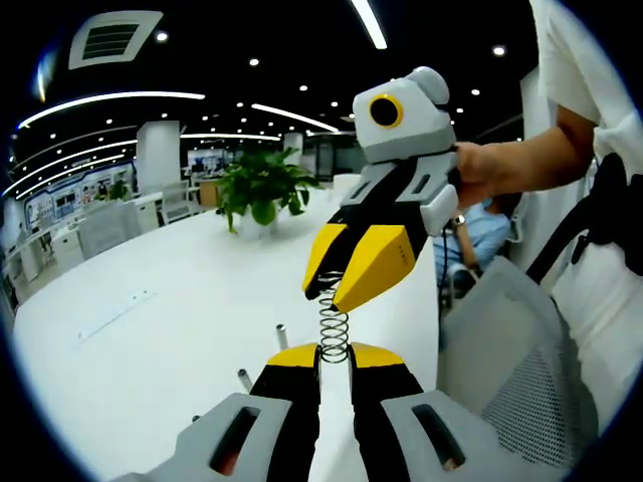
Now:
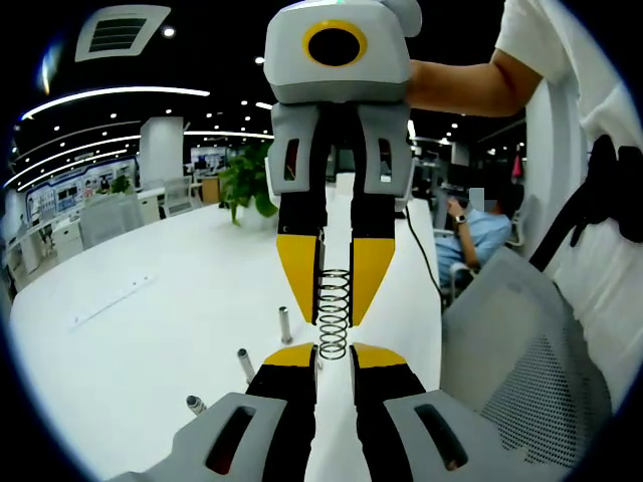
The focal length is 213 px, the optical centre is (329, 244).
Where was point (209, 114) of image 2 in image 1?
[205, 117]
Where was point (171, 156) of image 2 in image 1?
[168, 160]
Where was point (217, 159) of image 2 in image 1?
[214, 161]
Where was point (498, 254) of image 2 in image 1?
[496, 265]
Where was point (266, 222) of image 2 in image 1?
[263, 230]
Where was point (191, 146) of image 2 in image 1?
[188, 148]
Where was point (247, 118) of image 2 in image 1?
[243, 120]
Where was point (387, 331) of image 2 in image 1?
[384, 343]
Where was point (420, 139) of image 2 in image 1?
hidden
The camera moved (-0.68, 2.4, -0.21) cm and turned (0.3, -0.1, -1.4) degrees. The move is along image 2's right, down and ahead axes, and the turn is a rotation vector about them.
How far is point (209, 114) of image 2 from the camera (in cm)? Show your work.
Match in image 1: (205, 117)
Lens distortion: too large to triangulate
Estimated depth ≈ 438.6 cm
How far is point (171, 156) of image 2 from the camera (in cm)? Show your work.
Match in image 1: (168, 160)
Lens distortion: too large to triangulate
Estimated depth ≈ 390.4 cm
